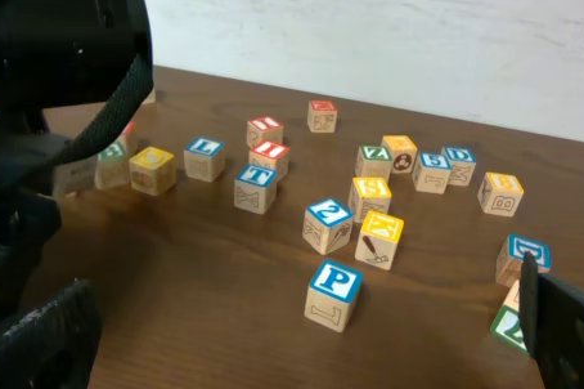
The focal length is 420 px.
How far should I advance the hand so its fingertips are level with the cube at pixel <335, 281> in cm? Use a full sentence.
Looking down the gripper's axis, the fingertips are behind the cube at pixel <335, 281> by 14.8 centimetres.
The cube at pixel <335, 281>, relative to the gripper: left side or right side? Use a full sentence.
Horizontally, the cube at pixel <335, 281> is offset from the gripper to the right.
